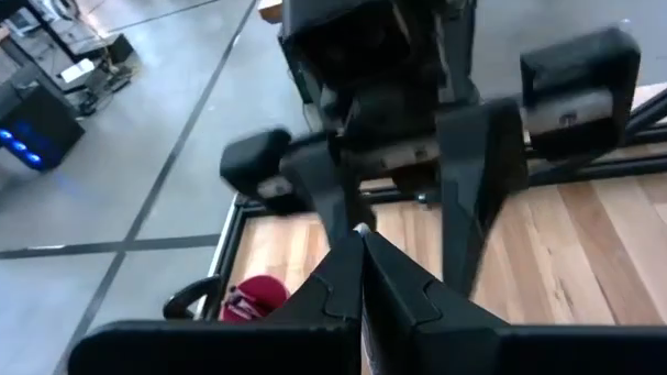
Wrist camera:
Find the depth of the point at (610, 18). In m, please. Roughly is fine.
2.3 meters.

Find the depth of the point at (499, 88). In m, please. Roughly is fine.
2.1 meters.

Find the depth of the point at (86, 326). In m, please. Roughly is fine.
1.7 meters.

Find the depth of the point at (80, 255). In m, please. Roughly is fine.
2.0 meters.

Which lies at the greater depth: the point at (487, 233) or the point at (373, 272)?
The point at (487, 233).

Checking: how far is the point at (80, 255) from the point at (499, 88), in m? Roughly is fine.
2.6 meters.

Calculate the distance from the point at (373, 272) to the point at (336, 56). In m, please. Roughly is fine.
0.1 meters.

